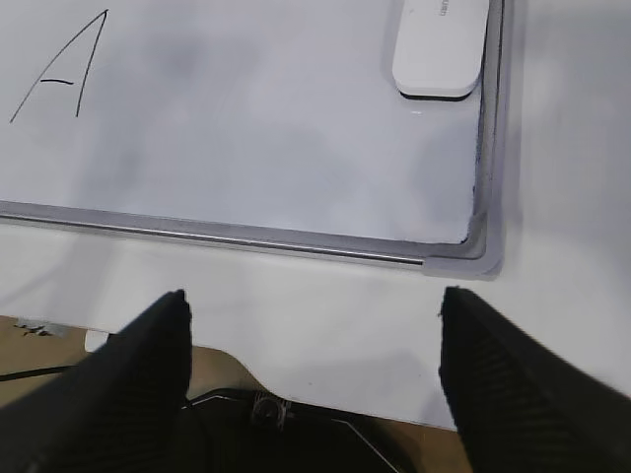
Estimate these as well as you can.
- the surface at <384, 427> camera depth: 12.5 inches
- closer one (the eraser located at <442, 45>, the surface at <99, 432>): The surface at <99, 432>
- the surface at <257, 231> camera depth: 14.3 inches
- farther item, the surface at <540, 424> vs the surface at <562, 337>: The surface at <562, 337>
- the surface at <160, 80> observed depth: 17.4 inches
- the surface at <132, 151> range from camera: 16.5 inches
